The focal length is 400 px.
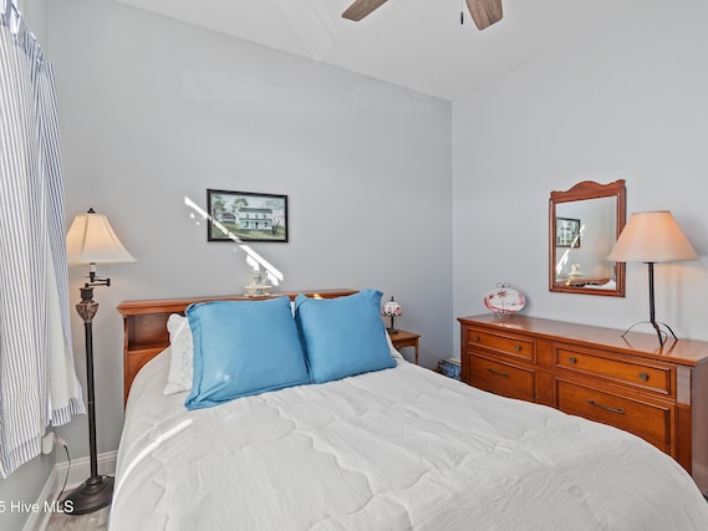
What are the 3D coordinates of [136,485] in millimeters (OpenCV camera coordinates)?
(-624, 631, 1155)

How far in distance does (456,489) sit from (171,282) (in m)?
2.16

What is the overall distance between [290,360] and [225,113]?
71.1 inches

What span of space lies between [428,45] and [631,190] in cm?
170

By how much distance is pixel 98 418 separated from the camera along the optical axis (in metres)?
2.39

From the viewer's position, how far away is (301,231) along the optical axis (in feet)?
10.0

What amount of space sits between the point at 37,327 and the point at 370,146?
2613 mm

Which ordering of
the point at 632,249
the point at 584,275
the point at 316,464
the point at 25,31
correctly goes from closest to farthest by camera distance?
the point at 316,464, the point at 25,31, the point at 632,249, the point at 584,275

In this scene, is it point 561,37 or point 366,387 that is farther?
point 561,37

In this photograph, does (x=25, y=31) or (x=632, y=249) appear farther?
(x=632, y=249)

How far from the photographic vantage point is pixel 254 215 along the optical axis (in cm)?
286

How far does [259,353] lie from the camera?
1.87 metres

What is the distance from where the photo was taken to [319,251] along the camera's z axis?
3140 millimetres

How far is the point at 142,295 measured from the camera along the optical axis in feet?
8.19

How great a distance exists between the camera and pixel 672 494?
3.96 feet

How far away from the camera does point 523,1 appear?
2.39 m

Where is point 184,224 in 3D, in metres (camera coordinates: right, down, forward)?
(-1.11, -0.27, 2.63)

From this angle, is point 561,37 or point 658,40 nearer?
point 658,40

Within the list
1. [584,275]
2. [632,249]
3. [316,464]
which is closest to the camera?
[316,464]

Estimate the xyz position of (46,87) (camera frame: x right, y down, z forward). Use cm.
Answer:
(-143, -83, 188)

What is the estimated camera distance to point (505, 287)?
11.0 ft

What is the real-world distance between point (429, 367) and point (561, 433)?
241 centimetres

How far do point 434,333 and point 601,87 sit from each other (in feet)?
7.65
